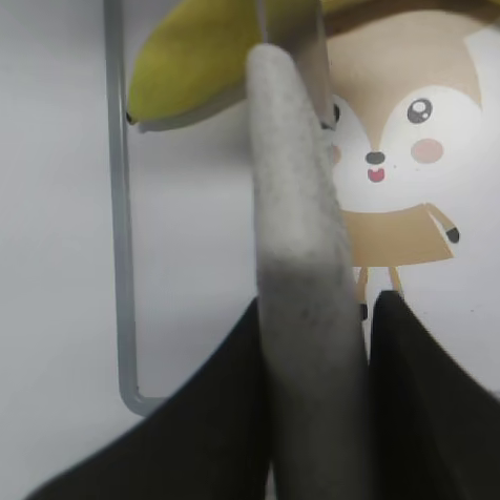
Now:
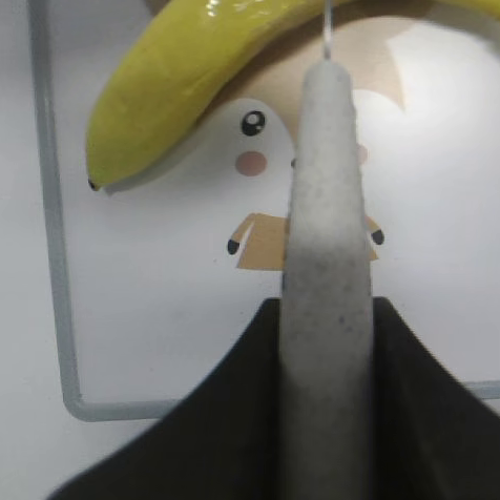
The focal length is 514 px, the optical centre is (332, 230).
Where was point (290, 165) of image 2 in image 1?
[363, 158]
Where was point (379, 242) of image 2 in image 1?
[455, 240]
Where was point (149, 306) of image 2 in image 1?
[213, 300]
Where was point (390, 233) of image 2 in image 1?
[465, 232]
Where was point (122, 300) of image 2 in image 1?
[185, 294]
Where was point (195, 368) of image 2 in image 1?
hidden
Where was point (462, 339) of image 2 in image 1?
out of view
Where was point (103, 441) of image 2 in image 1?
hidden
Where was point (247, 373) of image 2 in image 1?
on the gripper
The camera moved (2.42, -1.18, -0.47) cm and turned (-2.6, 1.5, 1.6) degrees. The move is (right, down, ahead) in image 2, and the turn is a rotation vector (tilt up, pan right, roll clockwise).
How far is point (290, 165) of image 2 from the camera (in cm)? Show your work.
Match in image 1: (363, 158)
Lens distortion: small
Corrected for the turn = (363, 158) rotated by (2.6, -1.5, -1.6) degrees = (347, 133)
Parallax in x = 347 - 290 = 57 px
Pixels from centre = 347 - 332 = 15 px
Depth = (focal length · move right - pixels from centre · move ahead) / parallax = (514 · 2.42 - 15 · (-0.47)) / 57 = (1243.88 - (-7.05)) / 57 = 1250.93 / 57 = 21.9 cm
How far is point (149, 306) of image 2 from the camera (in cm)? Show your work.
Match in image 1: (213, 300)
Lens distortion: small
Corrected for the turn = (213, 300) rotated by (2.6, -1.5, -1.6) degrees = (201, 280)
Parallax in x = 201 - 149 = 52 px
Pixels from centre = 201 - 332 = -131 px
Depth = (focal length · move right - pixels from centre · move ahead) / parallax = (514 · 2.42 - (-131) · (-0.47)) / 52 = (1243.88 - 61.57) / 52 = 1182.31 / 52 = 22.7 cm
